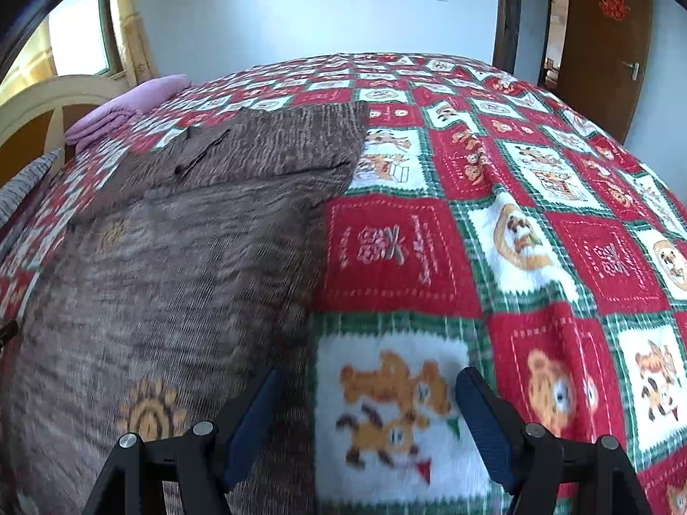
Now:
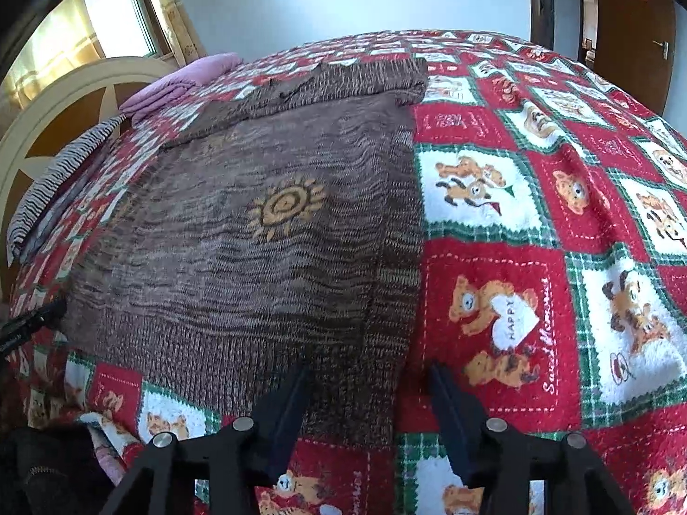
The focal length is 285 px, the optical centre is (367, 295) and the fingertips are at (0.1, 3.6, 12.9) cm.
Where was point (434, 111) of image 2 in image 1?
[360, 218]
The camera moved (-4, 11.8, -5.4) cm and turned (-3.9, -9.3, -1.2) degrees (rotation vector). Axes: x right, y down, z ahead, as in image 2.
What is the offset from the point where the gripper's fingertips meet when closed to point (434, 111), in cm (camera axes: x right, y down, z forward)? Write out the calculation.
In image 1: (360, 218)
Lens distortion: too large to triangulate
Depth ≈ 23.3 cm
Right of the camera ≈ 6.6 cm
Down from the camera ≈ -18.1 cm
From the fingertips = (right, down, depth) − fingertips = (6.6, -18.1, 23.3) − (0.1, 3.6, 12.9) = (6.5, -21.7, 10.4) cm
Would closing now pinch that exact spot? no
